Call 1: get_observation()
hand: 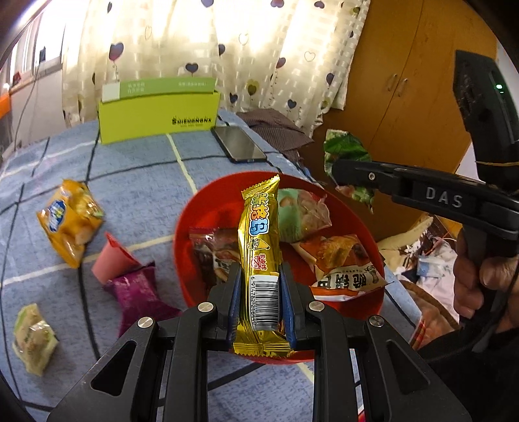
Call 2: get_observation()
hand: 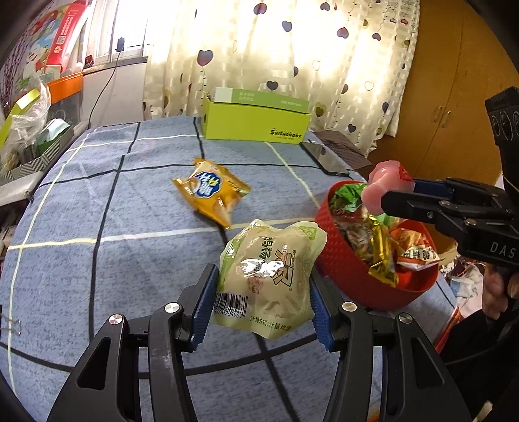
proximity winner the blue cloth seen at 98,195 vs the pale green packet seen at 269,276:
pale green packet
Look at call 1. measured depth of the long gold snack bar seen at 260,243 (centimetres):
12.1
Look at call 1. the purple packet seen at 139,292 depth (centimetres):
13.2
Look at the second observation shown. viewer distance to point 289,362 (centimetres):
14.6
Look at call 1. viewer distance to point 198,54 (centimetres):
49.1
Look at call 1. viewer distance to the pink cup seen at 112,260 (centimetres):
14.0
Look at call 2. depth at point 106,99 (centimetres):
50.9
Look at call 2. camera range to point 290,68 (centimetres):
62.2
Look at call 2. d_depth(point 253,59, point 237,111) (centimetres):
18.3
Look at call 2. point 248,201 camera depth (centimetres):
29.7
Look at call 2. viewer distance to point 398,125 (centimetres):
81.4
